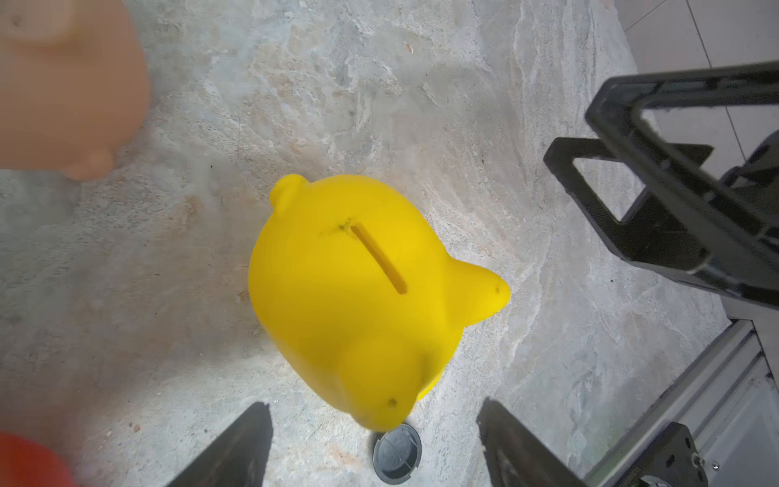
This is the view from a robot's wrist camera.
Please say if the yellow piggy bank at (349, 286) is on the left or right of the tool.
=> Left
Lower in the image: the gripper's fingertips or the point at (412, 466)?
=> The point at (412, 466)
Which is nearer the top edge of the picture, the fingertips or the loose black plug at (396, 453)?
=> The fingertips
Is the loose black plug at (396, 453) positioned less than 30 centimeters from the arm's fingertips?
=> Yes
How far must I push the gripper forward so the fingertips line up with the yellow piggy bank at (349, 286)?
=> 3.0 centimeters
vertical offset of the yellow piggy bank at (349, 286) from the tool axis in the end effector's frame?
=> Up: 2.8 centimeters
